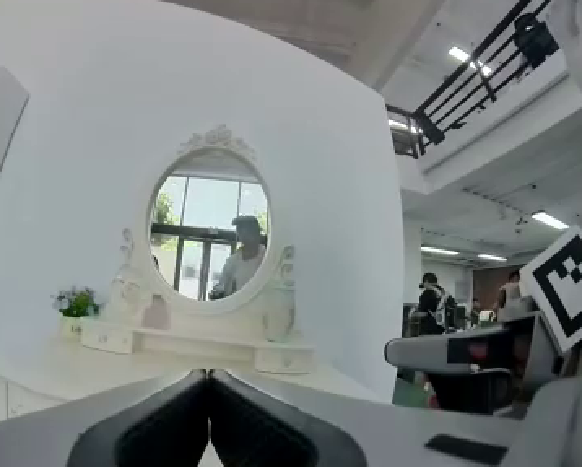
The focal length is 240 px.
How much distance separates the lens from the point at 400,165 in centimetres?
312.5

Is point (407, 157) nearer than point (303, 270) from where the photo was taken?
No

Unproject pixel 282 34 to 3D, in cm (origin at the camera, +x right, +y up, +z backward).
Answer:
(6.4, 345.7, -377.6)

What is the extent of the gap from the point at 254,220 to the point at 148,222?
0.384 metres

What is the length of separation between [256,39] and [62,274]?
4.680ft

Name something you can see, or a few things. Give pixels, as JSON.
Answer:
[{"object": "table", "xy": [117, 381]}]

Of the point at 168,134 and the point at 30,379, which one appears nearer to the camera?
the point at 30,379

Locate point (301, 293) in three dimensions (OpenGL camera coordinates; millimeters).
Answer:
(41, -206, -852)

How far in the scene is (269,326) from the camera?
0.724 metres

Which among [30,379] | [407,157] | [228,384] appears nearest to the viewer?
[228,384]

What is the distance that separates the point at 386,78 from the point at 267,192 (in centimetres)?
437.7

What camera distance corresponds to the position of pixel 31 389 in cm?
24.2

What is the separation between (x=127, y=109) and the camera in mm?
839

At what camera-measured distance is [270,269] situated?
0.831 metres

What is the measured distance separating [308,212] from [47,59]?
1.660 metres

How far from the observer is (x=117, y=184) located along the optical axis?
772 millimetres

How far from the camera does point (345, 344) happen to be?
874mm

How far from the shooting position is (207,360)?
66.8 cm
